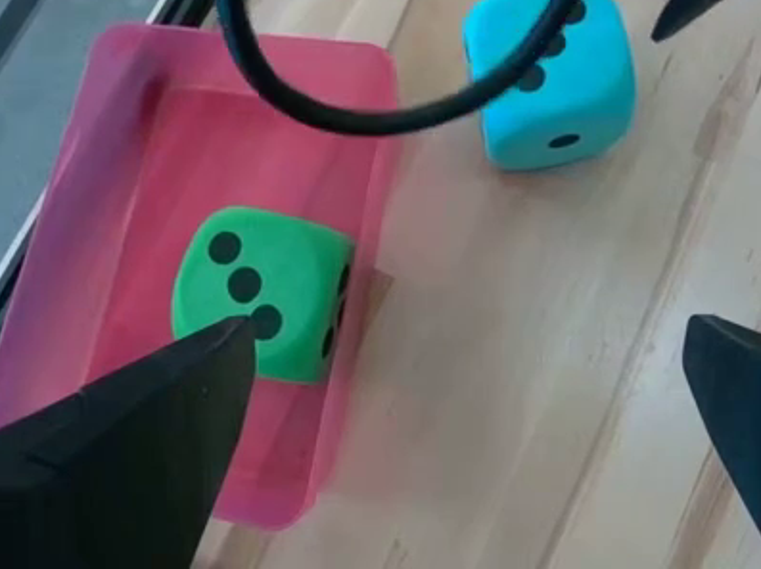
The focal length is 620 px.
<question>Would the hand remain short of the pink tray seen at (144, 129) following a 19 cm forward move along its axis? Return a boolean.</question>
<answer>True</answer>
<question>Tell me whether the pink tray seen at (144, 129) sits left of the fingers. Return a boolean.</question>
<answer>True</answer>
